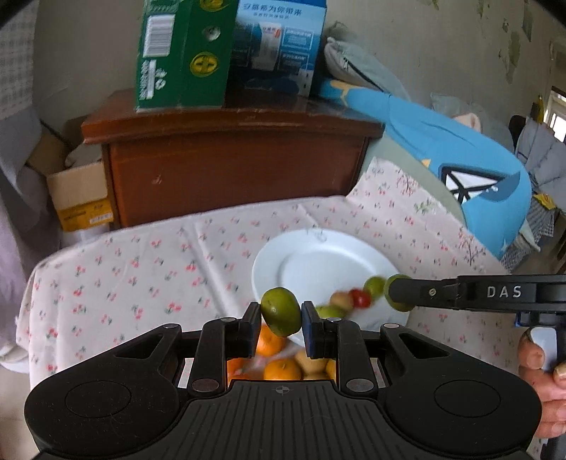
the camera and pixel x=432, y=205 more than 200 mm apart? Yes.
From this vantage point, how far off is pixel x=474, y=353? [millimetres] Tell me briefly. Its depth is about 261 mm.
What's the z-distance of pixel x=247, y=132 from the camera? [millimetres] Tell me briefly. Looks like 343 mm.
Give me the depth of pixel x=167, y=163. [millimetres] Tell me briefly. 317 mm or so.
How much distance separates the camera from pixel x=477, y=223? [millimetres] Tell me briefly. The depth is 316 mm.
